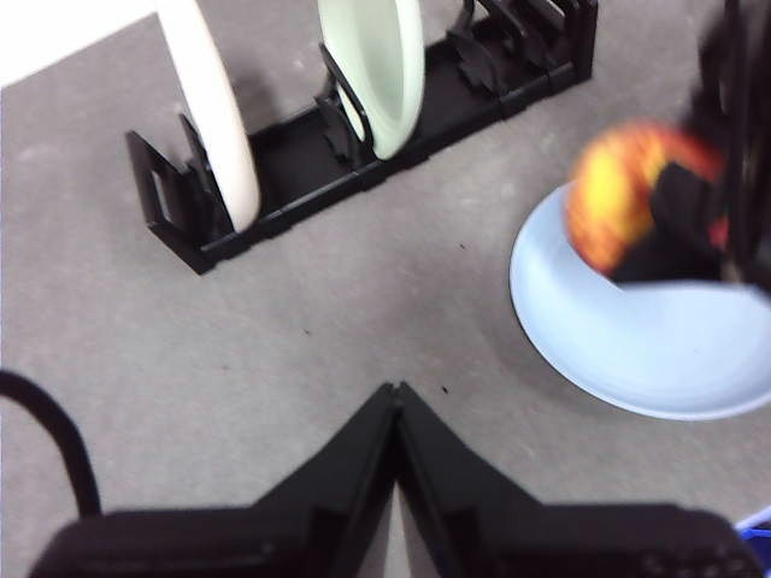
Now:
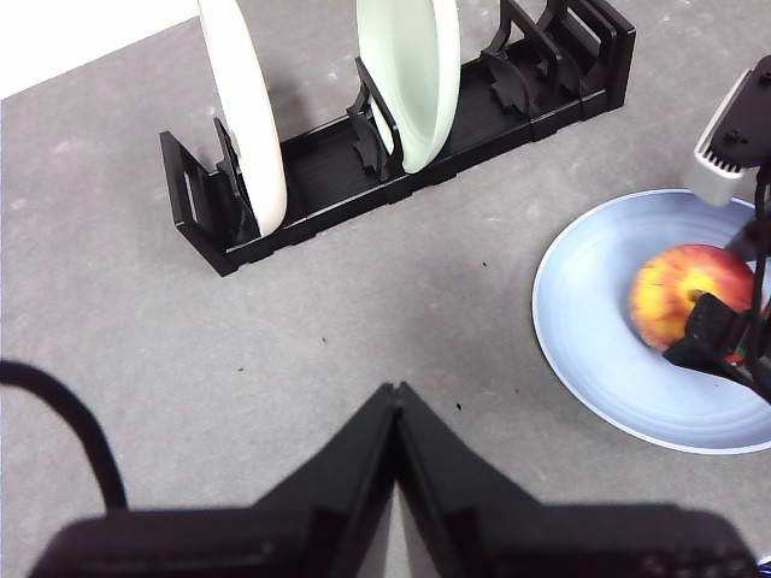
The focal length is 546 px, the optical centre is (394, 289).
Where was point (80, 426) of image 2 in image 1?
[60, 436]
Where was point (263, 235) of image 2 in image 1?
[237, 230]
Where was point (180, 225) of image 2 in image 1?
[152, 226]
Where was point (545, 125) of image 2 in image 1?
[514, 102]
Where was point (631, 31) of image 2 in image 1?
[594, 3]
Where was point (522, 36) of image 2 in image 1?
[486, 14]
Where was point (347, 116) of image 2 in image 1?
[315, 104]
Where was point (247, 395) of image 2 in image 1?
[233, 393]
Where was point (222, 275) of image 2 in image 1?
[199, 273]
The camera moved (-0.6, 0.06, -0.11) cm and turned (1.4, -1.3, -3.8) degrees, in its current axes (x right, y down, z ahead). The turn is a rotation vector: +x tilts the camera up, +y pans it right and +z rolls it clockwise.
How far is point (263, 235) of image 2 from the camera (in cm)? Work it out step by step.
In image 1: (237, 230)
Lens distortion: small
Without the rotation = (237, 230) rotated by (-1.4, 1.3, 3.8) degrees = (254, 234)
Shift in x = 254 - 263 = -9 px, too small to triangulate
Estimated depth ≈ 47.4 cm
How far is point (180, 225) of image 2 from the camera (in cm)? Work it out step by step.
In image 1: (152, 226)
Lens distortion: small
Without the rotation = (152, 226) rotated by (-1.4, 1.3, 3.8) degrees = (172, 225)
Shift in x = 172 - 180 = -8 px, too small to triangulate
Estimated depth ≈ 43.9 cm
